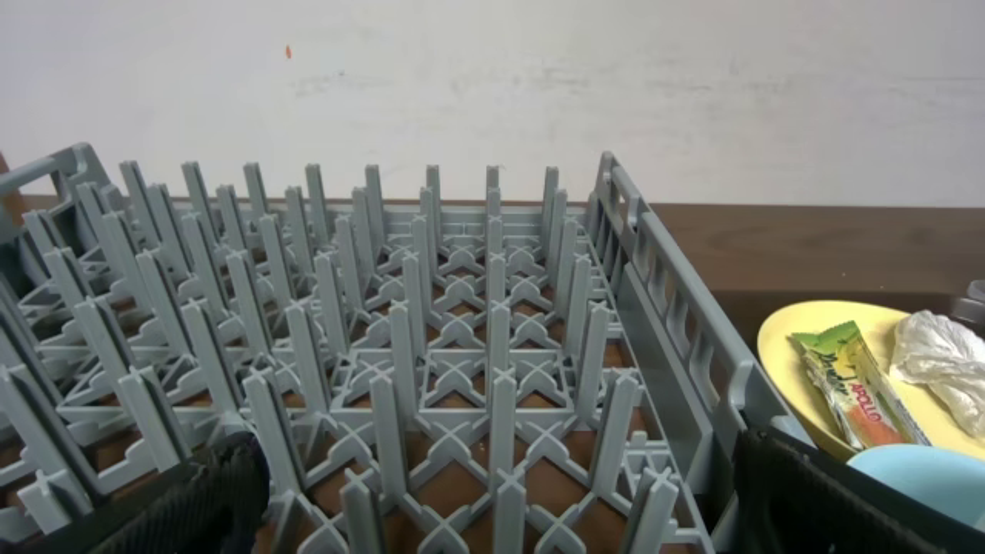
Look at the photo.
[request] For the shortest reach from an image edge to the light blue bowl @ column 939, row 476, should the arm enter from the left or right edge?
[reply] Right
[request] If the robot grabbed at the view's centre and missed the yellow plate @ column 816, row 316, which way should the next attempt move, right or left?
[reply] Right
